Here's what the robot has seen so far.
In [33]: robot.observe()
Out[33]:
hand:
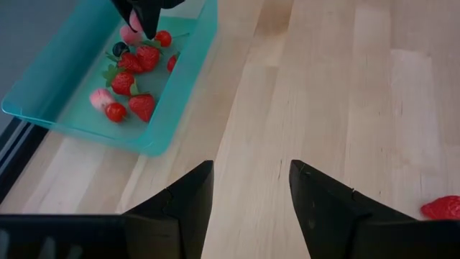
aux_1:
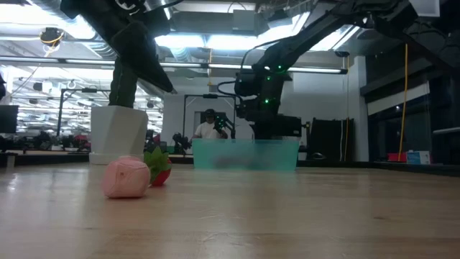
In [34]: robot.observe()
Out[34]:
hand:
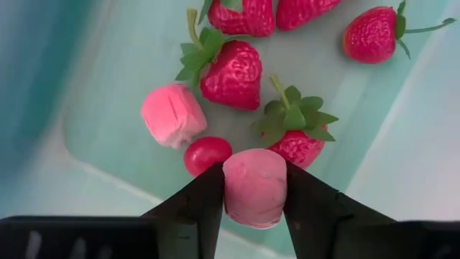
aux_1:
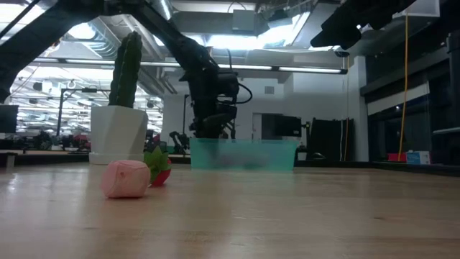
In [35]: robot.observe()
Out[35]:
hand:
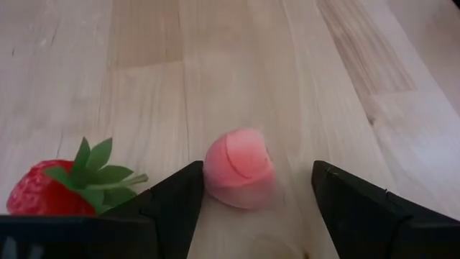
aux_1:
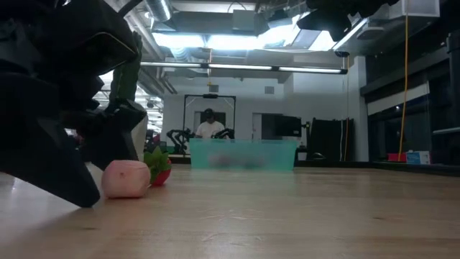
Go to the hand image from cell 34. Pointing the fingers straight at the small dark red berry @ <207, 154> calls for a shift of 22 mm to the left and 7 mm up.
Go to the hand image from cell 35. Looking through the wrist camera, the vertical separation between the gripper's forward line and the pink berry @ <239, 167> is 16 mm up.
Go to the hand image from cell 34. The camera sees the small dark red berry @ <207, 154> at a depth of 113 mm.
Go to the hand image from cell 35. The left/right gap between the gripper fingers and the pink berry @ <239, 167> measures 7 mm to the left.
